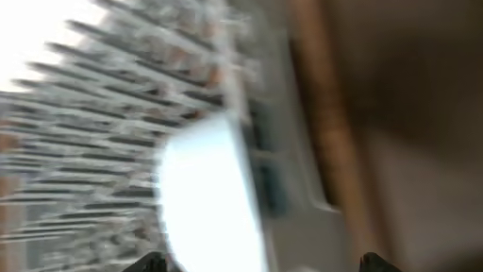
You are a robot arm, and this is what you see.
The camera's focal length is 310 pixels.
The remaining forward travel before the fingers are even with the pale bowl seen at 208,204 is 6.1cm.
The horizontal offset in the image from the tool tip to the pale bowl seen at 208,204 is 2.4cm to the left.
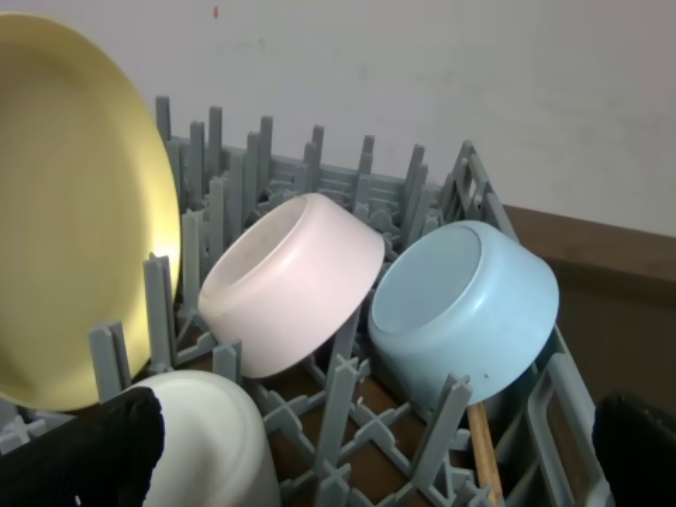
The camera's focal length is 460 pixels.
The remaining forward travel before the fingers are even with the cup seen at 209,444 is 3.1cm.
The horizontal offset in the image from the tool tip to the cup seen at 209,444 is 5.1cm to the left.
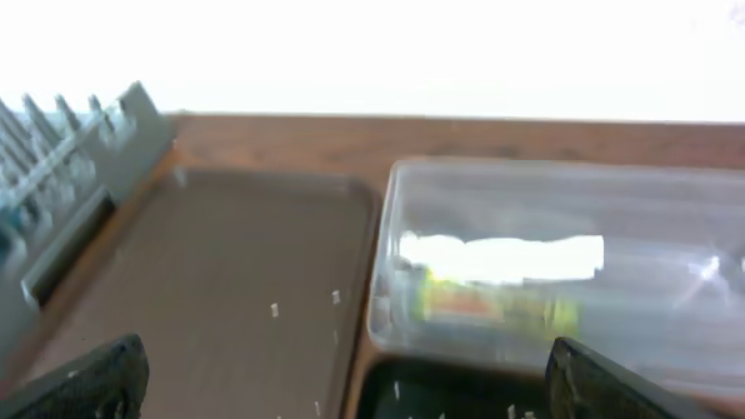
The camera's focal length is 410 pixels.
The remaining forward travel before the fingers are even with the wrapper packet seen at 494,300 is 21.7cm.
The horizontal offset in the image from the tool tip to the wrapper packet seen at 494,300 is 12.9cm to the right.
